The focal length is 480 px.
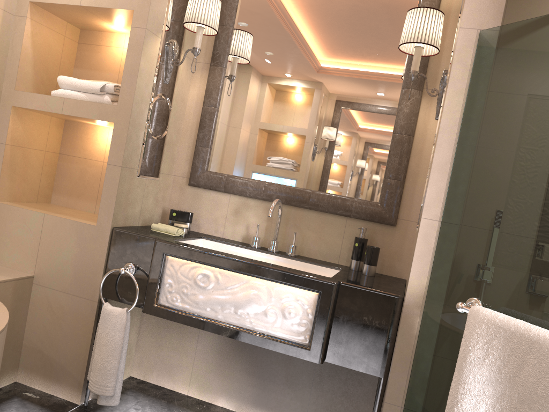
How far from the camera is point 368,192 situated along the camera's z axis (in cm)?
234

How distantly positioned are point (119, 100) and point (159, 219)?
2.30 feet

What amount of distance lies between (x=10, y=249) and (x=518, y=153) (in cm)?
364

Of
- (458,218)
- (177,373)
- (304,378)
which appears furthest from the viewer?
(458,218)

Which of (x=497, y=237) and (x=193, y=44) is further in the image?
(x=497, y=237)

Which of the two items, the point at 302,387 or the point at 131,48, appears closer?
the point at 131,48

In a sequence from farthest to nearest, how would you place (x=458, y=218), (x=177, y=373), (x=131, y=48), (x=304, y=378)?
(x=458, y=218)
(x=177, y=373)
(x=304, y=378)
(x=131, y=48)

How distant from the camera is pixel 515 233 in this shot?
12.2 feet

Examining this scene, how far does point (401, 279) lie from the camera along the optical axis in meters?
2.28

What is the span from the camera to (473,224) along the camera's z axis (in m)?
3.76

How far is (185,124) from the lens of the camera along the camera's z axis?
8.70 feet

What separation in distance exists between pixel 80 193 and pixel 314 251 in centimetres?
136

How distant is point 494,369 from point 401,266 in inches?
43.1

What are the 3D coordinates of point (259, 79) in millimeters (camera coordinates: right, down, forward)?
(-78, -670, 2513)

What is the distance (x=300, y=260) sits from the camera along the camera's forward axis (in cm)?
232

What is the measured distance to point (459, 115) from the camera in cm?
155

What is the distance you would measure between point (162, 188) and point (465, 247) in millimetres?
2429

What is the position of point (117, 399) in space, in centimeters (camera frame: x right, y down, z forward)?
(-70, 86, 213)

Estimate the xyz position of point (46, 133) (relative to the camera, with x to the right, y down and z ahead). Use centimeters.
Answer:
(-126, -40, 263)

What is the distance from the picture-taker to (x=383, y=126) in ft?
7.63

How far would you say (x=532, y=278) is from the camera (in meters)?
3.61

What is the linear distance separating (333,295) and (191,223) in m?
1.00

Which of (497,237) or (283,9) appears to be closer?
(283,9)
